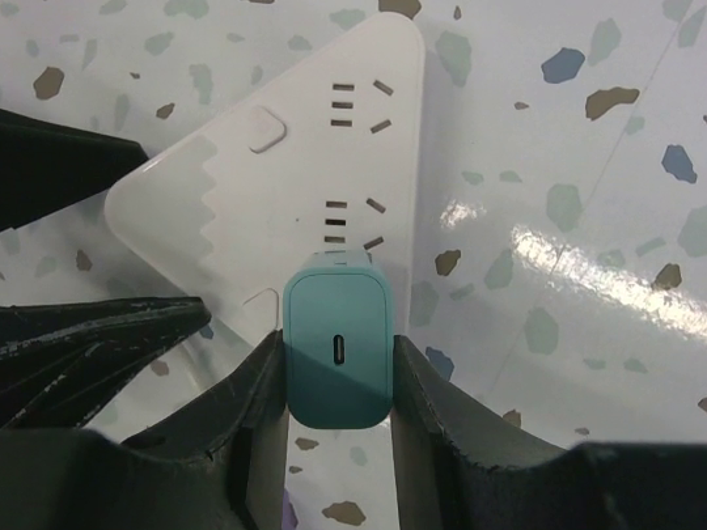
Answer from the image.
Seen from the camera, the surface at (562, 202) lies at a depth of 202 mm.
The teal charger plug seen at (335, 336) appears at a camera distance of 129 mm.
Looking through the camera, the table seen at (597, 107) is about 198 mm away.
From the lens, the white power strip seen at (263, 187) is about 187 mm away.
